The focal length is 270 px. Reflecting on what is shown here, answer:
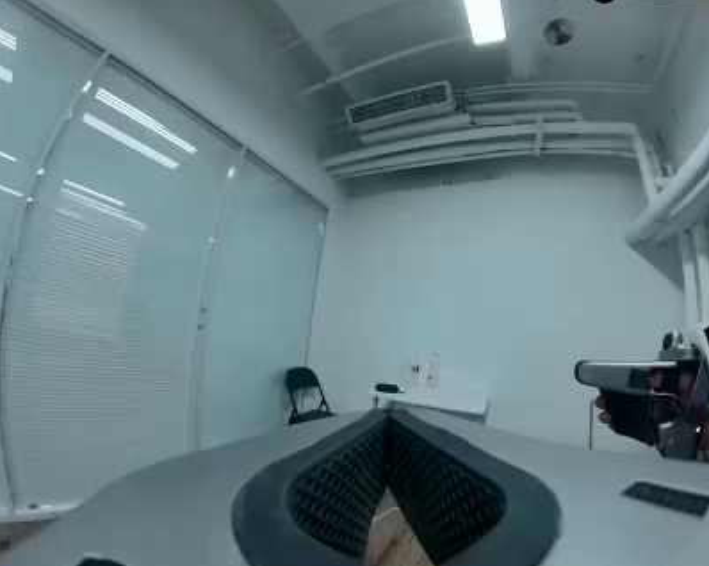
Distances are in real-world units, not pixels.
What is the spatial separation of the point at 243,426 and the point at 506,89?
347.0 centimetres

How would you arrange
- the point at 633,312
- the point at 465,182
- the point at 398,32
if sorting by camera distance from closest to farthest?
the point at 633,312
the point at 398,32
the point at 465,182

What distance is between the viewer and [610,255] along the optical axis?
162.5cm

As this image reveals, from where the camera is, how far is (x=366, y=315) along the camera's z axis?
2561mm

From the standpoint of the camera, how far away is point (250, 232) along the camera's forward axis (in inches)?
78.67

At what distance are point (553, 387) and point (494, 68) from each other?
2.795 metres

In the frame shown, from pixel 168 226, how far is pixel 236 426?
1480 mm

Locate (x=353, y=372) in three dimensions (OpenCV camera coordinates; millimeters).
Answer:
(-16, 856, 2489)

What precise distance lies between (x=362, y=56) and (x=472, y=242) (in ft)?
6.594

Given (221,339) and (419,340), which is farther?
(419,340)

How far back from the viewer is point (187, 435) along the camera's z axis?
1512 millimetres

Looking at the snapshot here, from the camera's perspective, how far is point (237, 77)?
1712mm

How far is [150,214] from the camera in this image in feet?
4.444

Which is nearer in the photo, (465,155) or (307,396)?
(465,155)

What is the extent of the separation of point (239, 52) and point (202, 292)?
187.5cm

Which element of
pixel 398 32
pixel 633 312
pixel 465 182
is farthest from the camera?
pixel 465 182

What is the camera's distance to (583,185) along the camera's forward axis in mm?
1817

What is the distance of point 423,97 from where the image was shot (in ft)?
5.946

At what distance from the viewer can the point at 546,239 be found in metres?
1.921

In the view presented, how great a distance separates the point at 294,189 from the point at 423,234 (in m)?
1.274

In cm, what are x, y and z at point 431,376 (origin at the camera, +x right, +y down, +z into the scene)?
(64.5, 79.9, 214.8)

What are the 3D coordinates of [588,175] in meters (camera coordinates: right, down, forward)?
(2.093, -0.981, 1.799)
